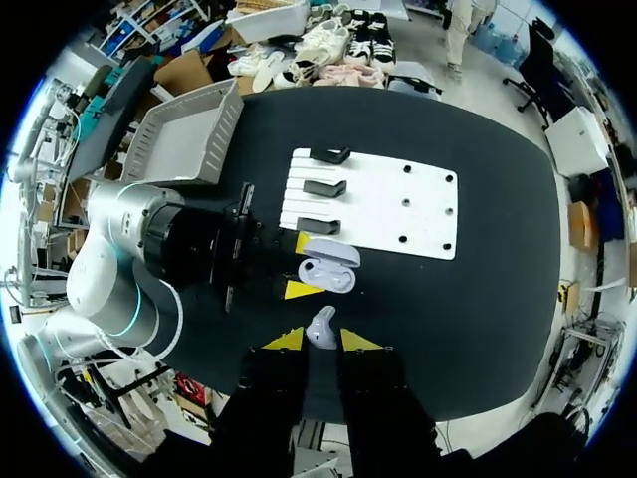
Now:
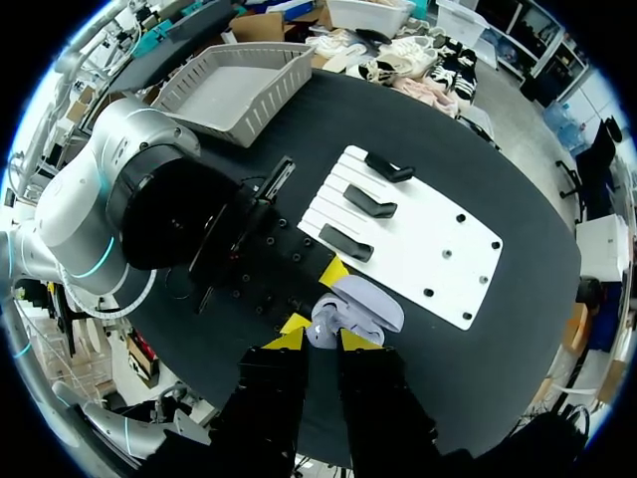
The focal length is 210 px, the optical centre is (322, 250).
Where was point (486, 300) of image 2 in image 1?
[460, 227]
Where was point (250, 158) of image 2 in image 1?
[222, 191]
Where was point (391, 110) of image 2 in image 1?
[319, 104]
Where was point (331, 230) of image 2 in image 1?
[305, 220]
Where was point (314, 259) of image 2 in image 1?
[286, 239]
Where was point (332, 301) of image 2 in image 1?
[309, 261]
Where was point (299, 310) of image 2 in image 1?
[291, 278]
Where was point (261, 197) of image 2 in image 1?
[240, 215]
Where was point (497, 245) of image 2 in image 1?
[450, 178]
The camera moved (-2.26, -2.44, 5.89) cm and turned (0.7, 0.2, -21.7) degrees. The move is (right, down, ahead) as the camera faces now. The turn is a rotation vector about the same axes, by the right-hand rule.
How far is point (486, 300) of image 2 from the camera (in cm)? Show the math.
Same point in image 1: (460, 227)
Lens distortion: too large to triangulate
Depth ≈ 25.4 cm
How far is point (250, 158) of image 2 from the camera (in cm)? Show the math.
Same point in image 1: (222, 191)
Lens distortion: too large to triangulate
Depth ≈ 31.4 cm
